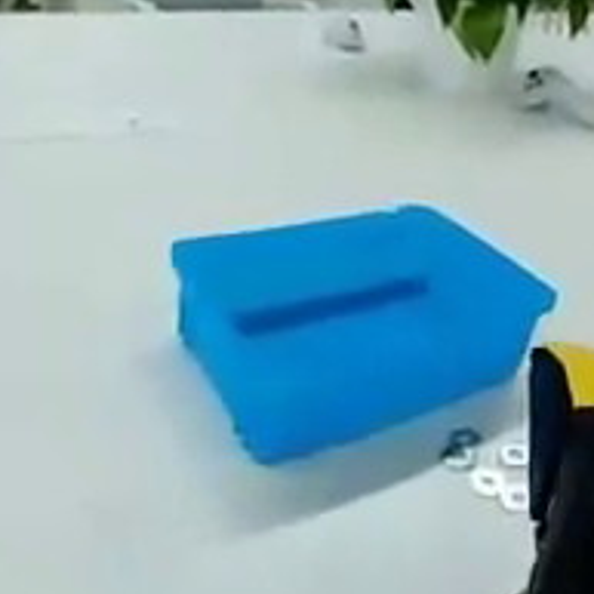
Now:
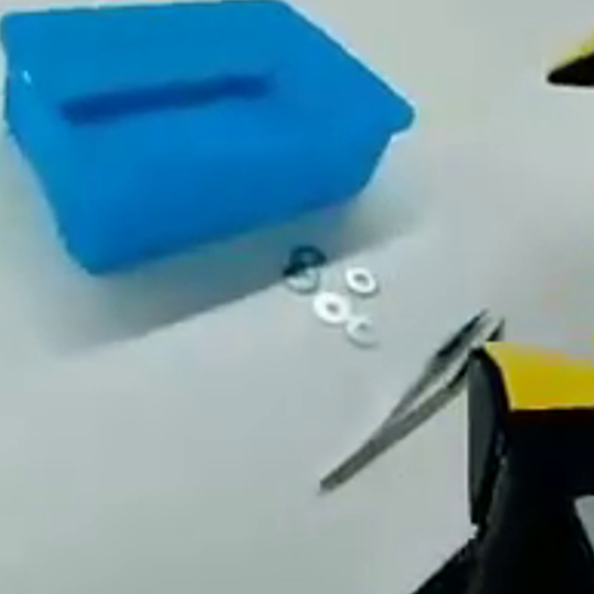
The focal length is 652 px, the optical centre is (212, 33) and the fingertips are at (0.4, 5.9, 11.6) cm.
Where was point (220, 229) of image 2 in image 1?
[384, 420]
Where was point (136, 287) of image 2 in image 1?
[307, 475]
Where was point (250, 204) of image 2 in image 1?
[411, 395]
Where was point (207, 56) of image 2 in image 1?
[364, 266]
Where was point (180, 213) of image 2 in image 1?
[343, 409]
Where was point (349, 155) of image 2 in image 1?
[499, 342]
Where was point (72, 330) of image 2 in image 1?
[246, 516]
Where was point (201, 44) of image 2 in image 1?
[358, 255]
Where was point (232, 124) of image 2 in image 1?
[391, 325]
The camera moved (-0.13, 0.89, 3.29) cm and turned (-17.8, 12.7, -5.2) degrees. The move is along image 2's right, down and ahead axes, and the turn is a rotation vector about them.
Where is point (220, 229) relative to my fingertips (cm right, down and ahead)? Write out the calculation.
Match in image 1: (384, 420)
Lens distortion: too large to triangulate
Estimated depth ~ 26.3 cm
Right of the camera ~ 0.3 cm
Down from the camera ~ 8.2 cm
Offset = (right, down, depth) - fingertips = (0.3, 8.2, 26.3) - (0.4, 5.9, 11.6) = (-0.1, 2.3, 14.7) cm
Would closing now pinch that exact spot? no
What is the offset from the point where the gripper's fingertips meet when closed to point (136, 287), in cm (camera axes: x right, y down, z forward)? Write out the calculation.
Match in image 1: (307, 475)
Lens distortion: too large to triangulate
Estimated depth ~ 23.9 cm
Right of the camera ~ -2.9 cm
Down from the camera ~ 9.9 cm
Offset = (right, down, depth) - fingertips = (-2.9, 9.9, 23.9) - (0.4, 5.9, 11.6) = (-3.3, 4.0, 12.3) cm
Would closing now pinch that exact spot? no
